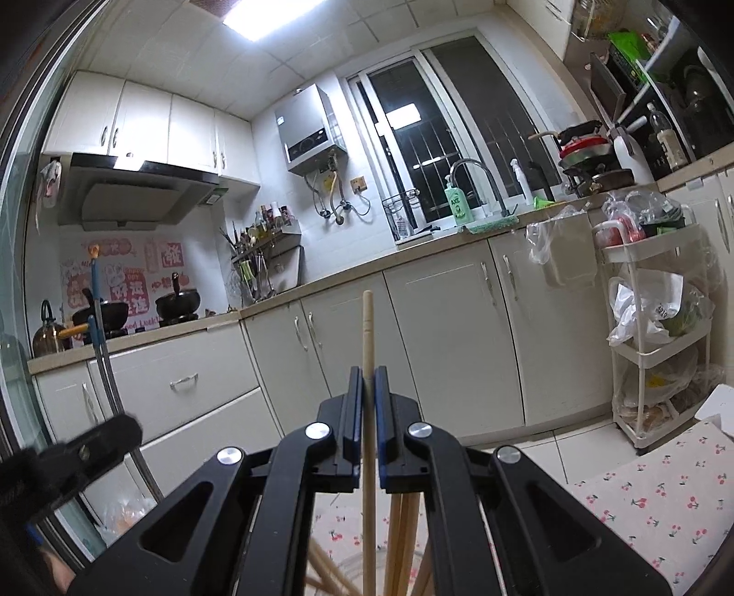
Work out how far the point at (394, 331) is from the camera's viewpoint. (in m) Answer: Somewhere near 0.988 m.
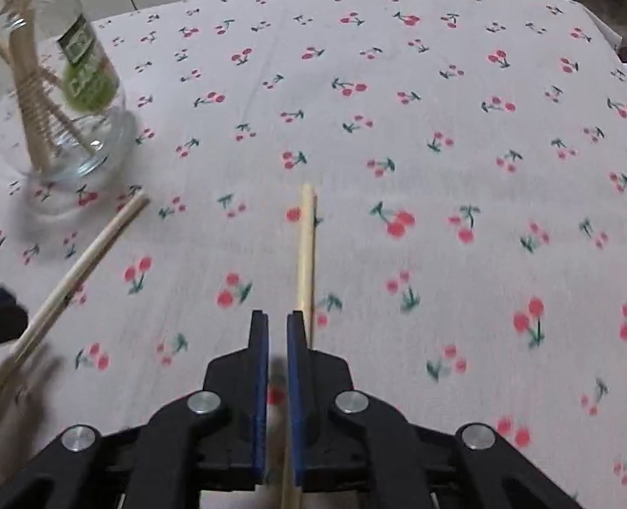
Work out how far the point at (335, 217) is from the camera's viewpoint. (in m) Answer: Somewhere near 0.163 m.
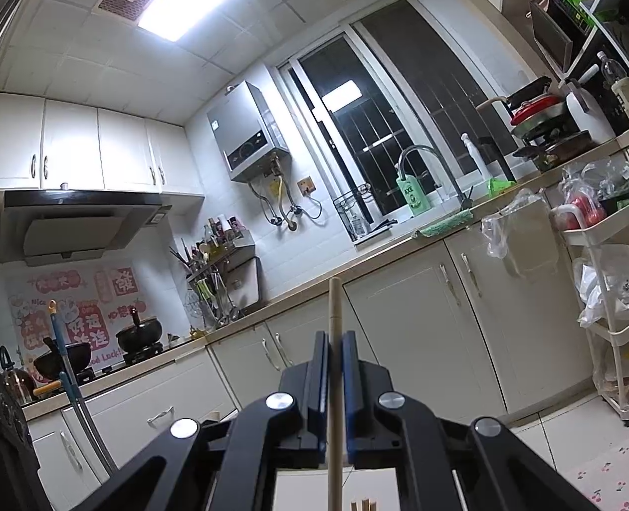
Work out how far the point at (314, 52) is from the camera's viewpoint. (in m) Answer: Somewhere near 1.760 m.
